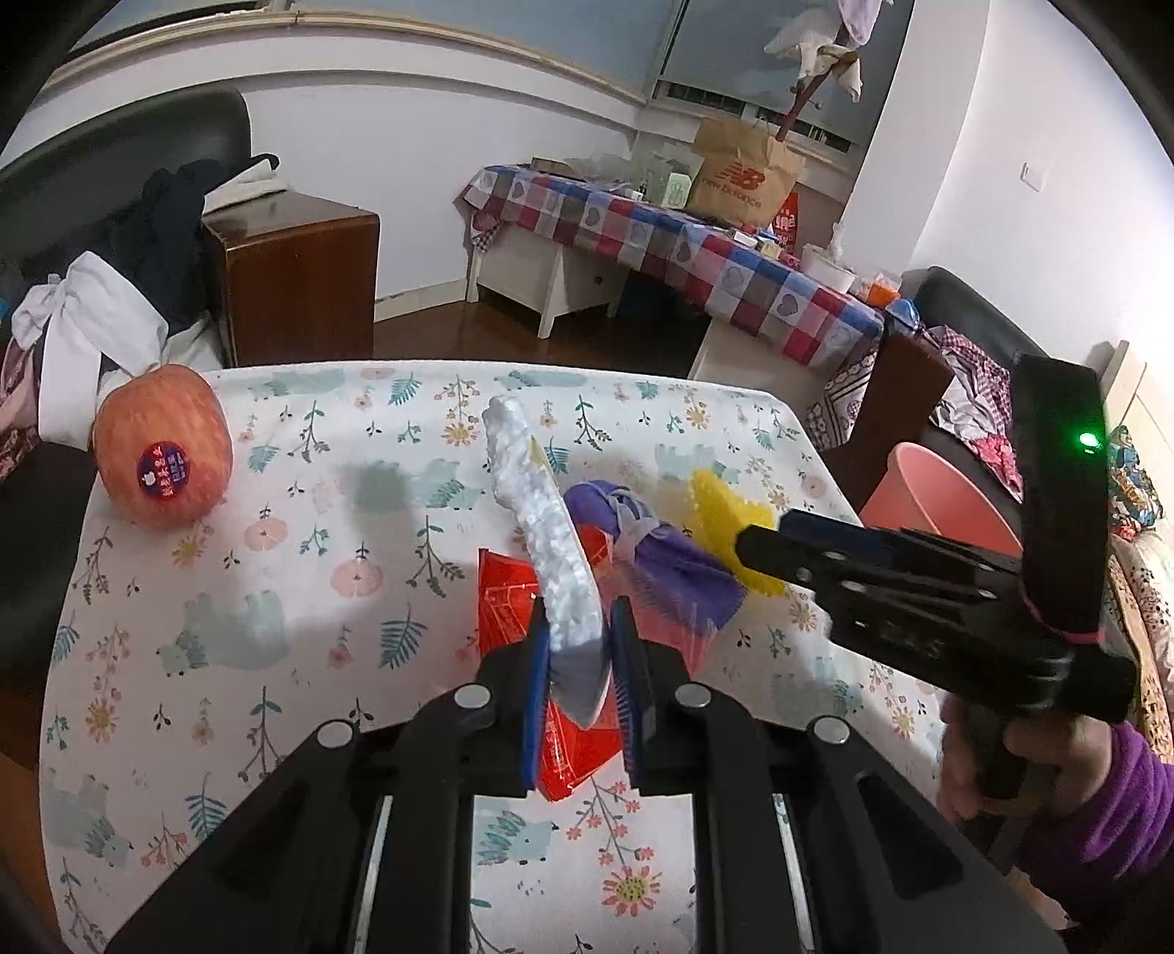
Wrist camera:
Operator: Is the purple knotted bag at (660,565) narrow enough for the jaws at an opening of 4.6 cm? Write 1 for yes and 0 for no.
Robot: 1
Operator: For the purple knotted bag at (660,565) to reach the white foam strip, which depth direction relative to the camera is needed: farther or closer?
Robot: closer
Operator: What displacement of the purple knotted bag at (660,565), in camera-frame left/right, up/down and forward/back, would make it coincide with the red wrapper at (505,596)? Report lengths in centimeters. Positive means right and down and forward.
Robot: -6.2, +0.2, -6.0
